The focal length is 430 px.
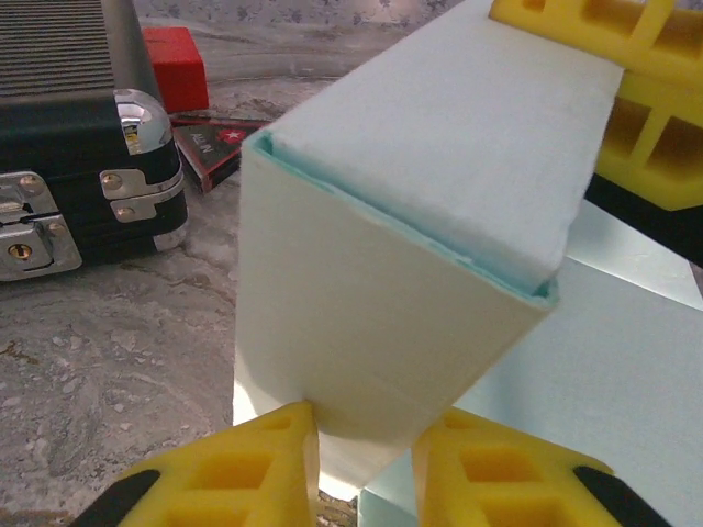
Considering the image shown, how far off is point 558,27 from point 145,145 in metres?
0.121

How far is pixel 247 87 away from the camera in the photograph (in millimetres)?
298

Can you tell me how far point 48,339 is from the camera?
0.479ft

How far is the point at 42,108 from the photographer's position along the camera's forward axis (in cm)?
12.8

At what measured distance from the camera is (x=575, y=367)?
16.2 centimetres

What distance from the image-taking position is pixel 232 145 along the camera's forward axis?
230mm

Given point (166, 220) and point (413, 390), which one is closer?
point (413, 390)

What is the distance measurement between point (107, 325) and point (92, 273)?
0.092 ft

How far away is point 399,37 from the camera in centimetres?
40.4

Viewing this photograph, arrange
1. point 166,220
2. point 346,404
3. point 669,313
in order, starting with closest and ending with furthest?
point 346,404, point 166,220, point 669,313

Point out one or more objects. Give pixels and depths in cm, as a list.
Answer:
- table (100,363): 14.2 cm
- paper box (383,253): 5.0 cm
- black case (66,109): 12.9 cm

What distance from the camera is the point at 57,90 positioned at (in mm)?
134

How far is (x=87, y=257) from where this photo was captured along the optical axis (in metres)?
0.156

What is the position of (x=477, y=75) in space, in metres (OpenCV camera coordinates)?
(0.019, -0.030, 0.068)

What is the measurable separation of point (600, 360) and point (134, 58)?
0.693 feet

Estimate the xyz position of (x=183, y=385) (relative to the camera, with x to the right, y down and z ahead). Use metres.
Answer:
(-0.056, 0.040, 0.140)

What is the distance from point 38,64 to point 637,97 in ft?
0.581
